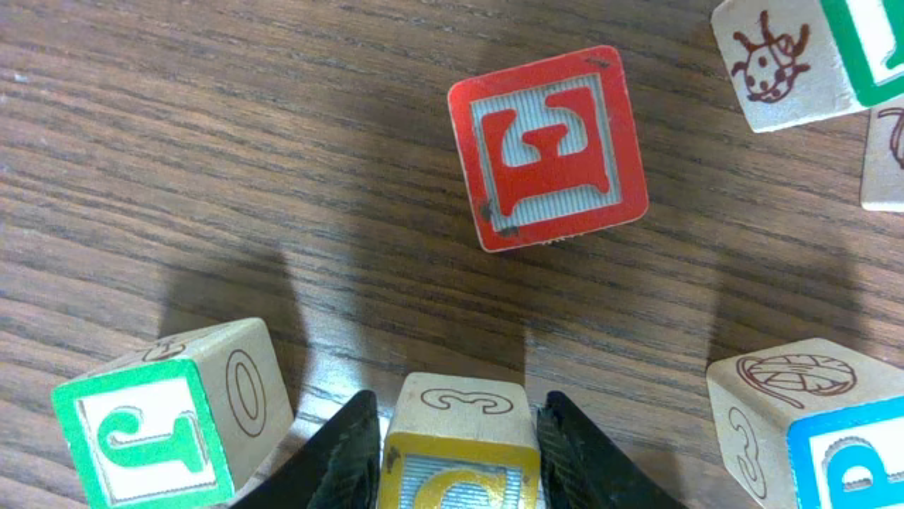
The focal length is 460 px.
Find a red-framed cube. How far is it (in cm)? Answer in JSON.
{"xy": [541, 113], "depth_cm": 7.8}
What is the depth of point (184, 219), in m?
0.11
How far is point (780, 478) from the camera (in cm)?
8.8
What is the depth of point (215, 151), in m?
0.11
